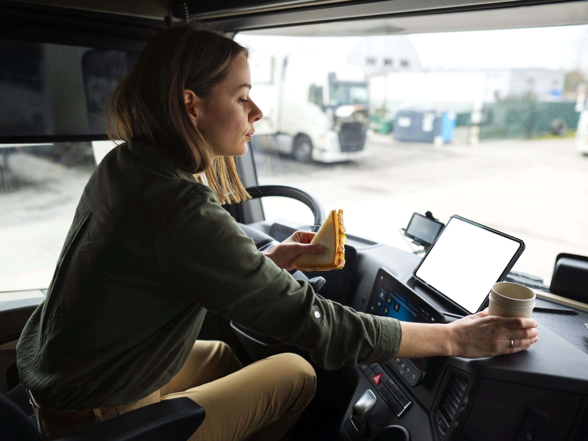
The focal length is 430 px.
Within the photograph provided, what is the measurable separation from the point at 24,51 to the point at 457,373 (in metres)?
1.91

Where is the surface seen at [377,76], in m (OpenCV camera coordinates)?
(0.94, -1.62, 4.80)

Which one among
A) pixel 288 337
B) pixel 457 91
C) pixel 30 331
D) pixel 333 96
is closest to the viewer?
pixel 288 337

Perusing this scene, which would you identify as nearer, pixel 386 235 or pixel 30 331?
pixel 30 331

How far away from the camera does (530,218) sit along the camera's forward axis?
216 cm

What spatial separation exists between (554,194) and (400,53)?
2.01 metres

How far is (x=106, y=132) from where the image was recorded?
77.6 inches

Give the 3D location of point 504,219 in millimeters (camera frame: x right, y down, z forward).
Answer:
(1133, -6, 2280)

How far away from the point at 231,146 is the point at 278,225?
3.11ft

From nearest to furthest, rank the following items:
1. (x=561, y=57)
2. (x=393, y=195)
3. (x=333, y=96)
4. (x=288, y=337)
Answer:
(x=288, y=337)
(x=561, y=57)
(x=393, y=195)
(x=333, y=96)

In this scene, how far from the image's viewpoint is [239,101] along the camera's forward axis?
1.10m

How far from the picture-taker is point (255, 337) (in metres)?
1.83

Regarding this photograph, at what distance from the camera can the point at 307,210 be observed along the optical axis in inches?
76.1

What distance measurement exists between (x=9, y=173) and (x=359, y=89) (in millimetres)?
4677

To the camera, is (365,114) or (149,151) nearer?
(149,151)

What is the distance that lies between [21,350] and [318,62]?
4.15 meters

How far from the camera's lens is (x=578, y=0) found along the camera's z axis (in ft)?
3.73

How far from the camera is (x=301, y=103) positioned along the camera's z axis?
16.9ft

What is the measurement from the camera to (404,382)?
1.28 metres

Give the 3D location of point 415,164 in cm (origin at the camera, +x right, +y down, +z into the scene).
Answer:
(123, -57, 432)

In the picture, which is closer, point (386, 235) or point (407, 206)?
point (386, 235)

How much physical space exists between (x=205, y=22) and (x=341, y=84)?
3844mm

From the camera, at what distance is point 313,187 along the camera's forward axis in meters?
3.94
